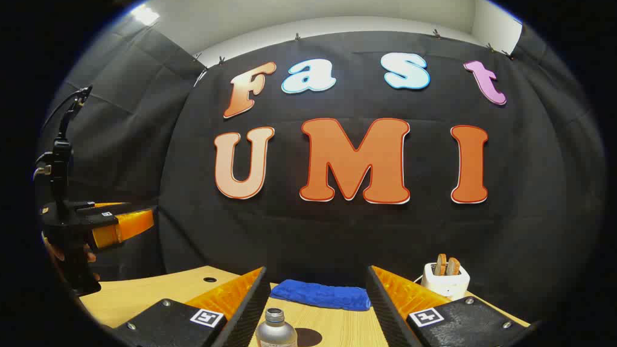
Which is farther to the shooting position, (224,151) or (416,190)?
(224,151)

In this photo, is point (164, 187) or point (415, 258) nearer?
point (415, 258)

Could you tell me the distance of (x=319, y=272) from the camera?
1.816 feet

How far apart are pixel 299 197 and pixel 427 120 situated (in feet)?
1.674

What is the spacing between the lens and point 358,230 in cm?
53.3

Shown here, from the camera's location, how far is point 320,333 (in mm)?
300

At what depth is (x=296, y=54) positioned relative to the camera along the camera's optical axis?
0.827 m

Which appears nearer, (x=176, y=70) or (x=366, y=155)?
(x=366, y=155)

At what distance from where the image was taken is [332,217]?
0.559 m

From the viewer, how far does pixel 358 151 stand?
56.4 cm

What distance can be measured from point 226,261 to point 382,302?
732 millimetres

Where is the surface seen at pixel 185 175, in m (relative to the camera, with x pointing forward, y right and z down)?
(0.742, -0.546, 0.000)

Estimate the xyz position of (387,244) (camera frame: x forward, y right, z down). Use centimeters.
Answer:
(50.4, 23.1, 23.3)

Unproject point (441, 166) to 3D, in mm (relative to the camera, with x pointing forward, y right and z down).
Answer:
(488, 399, -32)

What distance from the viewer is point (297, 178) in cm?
60.9

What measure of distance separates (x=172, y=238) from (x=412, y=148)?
100.0cm

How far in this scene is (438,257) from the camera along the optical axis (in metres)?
0.397

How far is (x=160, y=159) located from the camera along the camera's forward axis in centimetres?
74.2

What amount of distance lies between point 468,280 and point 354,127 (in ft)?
1.975

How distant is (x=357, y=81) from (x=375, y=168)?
16.28 inches

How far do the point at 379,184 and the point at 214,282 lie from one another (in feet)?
2.206
